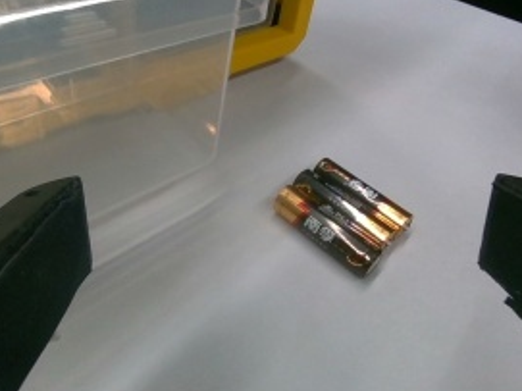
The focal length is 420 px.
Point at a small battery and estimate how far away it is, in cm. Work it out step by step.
Pixel: (376, 232)
Edge pixels: (296, 177), (390, 240)
Span in the image = sqrt((390 - 296)**2 + (240 - 177)**2) = 113 px
Physical span ~ 5.0 cm
Depth = focal length * physical span / span in the image = 420 * 5.0 / 113 = 18.6 cm
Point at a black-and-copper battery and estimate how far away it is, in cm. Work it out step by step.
Pixel: (343, 247)
Edge pixels: (277, 194), (373, 269)
Span in the image = sqrt((373 - 277)**2 + (269 - 194)**2) = 122 px
Physical span ~ 5.1 cm
Depth = focal length * physical span / span in the image = 420 * 5.1 / 122 = 17.6 cm
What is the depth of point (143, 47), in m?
0.104
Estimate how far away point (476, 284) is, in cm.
17.9
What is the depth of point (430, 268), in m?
0.182
